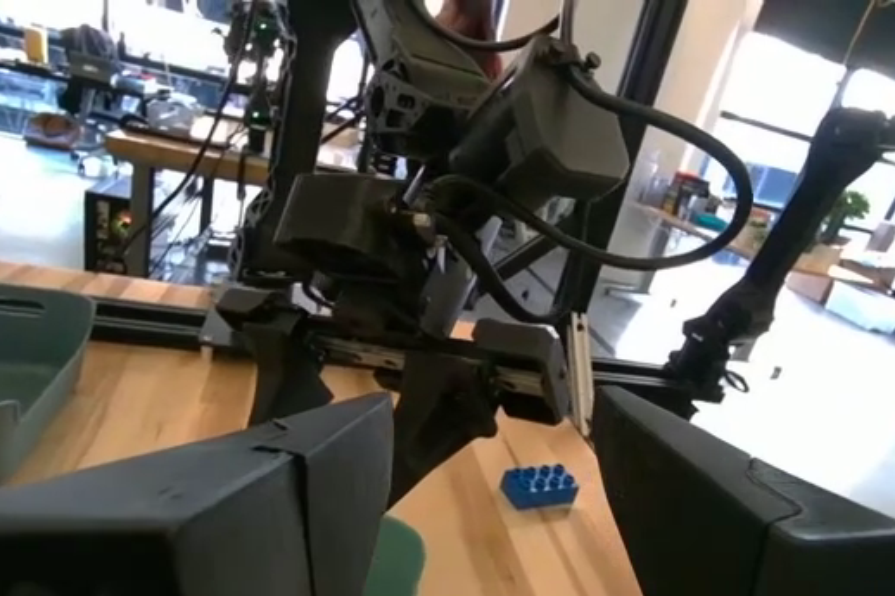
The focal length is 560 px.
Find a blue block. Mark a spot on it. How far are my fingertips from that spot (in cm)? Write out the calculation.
Where the fingertips would meet: at (493, 414), depth ≈ 11.0 cm
Blue block: at (536, 486), depth ≈ 49.4 cm
Forward = object depth - fingertip depth = 49.4 - 11.0 = 38.4 cm
Right of the fingertips ≈ 7.4 cm
Down from the fingertips ≈ 13.1 cm
Distance = sqrt(forward^2 + right^2 + down^2) = sqrt(38.4^2 + 7.4^2 + 13.1^2) = 41.2 cm
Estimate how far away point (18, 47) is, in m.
3.04
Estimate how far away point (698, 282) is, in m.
3.85
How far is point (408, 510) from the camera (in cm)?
45.5
